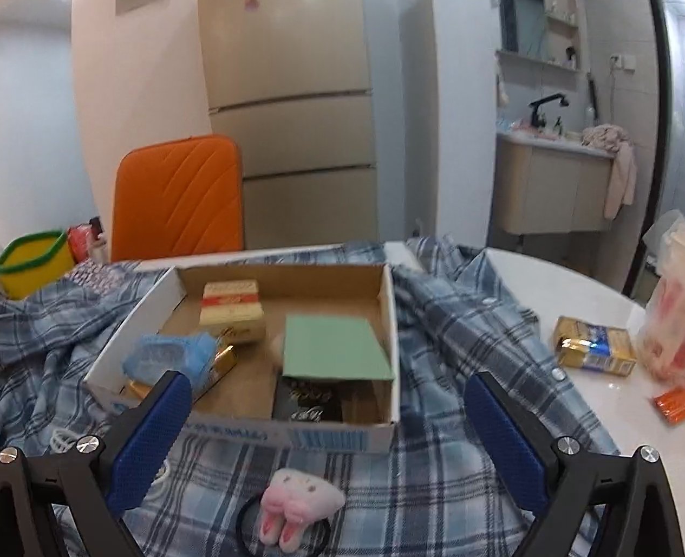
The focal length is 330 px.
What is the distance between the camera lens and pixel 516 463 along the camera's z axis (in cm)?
6.9

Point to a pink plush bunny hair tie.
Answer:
(299, 506)

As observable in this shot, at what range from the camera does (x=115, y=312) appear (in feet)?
1.081

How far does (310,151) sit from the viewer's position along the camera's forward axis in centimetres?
99.8

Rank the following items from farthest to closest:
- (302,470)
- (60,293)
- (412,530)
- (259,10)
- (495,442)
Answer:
1. (259,10)
2. (60,293)
3. (302,470)
4. (412,530)
5. (495,442)

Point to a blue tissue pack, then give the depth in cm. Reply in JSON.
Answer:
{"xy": [171, 354], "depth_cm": 21.7}

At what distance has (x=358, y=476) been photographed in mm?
185

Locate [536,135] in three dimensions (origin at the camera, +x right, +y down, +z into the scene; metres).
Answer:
(0.836, -0.604, 1.148)

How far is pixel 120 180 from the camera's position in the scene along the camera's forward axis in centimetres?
55.6

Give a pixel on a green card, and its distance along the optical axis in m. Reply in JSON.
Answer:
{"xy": [337, 349], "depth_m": 0.228}

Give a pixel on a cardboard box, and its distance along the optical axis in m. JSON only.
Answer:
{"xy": [242, 433], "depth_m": 0.193}

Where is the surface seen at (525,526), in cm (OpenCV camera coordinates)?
(11.2, 14.8, 13.5)

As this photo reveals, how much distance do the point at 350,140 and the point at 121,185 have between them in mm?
692

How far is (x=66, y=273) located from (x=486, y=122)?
1298mm

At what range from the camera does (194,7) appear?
3.398 ft

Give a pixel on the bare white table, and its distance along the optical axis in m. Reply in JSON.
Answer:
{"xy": [599, 292], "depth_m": 0.345}

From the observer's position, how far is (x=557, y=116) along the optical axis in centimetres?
139.6

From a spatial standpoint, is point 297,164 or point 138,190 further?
point 297,164

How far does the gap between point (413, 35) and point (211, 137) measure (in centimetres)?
108.6

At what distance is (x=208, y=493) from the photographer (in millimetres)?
169

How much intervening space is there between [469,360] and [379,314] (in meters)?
0.108

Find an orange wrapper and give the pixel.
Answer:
(678, 403)

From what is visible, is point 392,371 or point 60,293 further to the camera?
point 60,293
